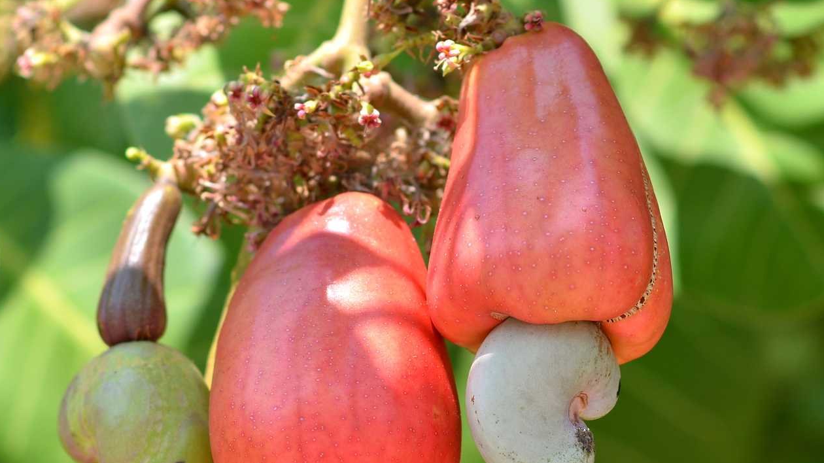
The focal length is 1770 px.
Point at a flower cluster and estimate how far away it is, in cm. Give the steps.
Location: (309, 150)
Endpoints: (172, 159), (450, 142)
Apparent span = sqrt((450 - 172)^2 + (159 - 142)^2) = 279 px
Physical span: about 5.8 cm
Depth = focal length * physical span / apparent span = 1770 * 5.8 / 279 = 36.8 cm
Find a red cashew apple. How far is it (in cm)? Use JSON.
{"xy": [547, 256], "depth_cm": 32.3}
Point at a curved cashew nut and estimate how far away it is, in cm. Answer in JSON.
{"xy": [541, 402], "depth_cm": 32.7}
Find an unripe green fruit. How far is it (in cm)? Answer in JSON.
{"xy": [139, 448], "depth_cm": 34.4}
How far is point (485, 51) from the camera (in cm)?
35.2
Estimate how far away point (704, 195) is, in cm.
51.3
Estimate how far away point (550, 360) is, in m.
0.329
